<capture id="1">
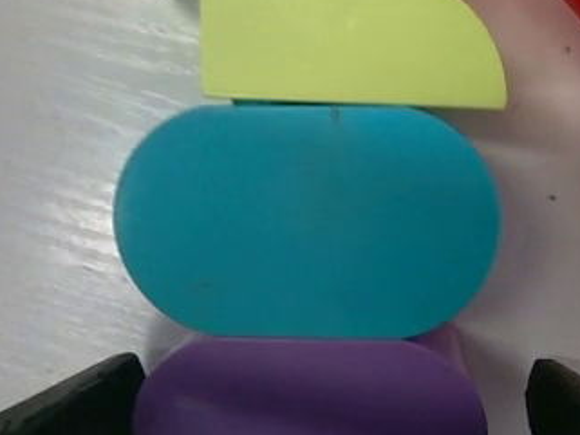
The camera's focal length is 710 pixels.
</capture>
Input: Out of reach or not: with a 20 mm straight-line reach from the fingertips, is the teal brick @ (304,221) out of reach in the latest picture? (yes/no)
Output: yes
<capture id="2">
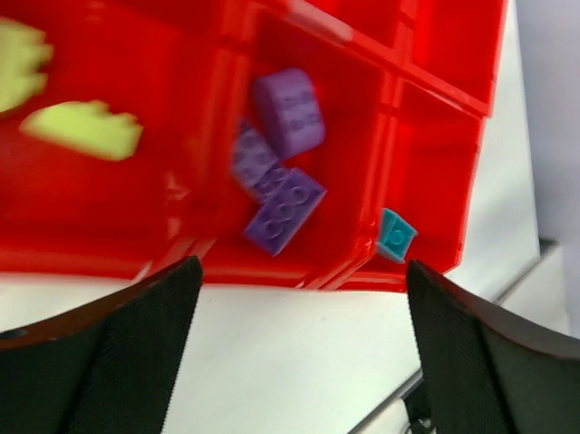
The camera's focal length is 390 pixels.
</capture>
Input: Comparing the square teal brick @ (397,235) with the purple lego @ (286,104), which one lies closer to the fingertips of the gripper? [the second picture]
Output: the purple lego
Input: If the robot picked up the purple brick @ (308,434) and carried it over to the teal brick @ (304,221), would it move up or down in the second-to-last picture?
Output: up
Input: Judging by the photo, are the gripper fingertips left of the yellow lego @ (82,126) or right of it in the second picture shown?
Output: right
